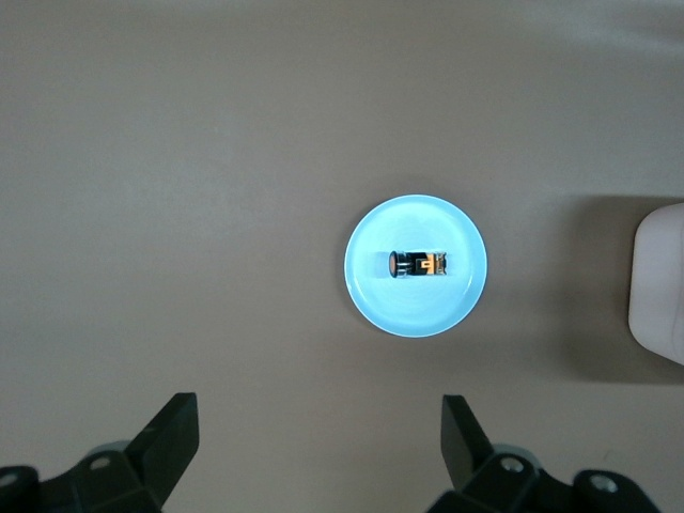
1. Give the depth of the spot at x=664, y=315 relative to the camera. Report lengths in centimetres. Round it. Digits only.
48
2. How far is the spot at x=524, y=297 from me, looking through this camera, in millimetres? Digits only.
561
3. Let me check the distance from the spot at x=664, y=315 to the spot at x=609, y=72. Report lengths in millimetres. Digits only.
322
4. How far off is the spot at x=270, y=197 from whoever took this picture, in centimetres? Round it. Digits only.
55
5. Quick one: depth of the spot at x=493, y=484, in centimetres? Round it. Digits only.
10
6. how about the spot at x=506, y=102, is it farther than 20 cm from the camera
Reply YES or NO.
YES
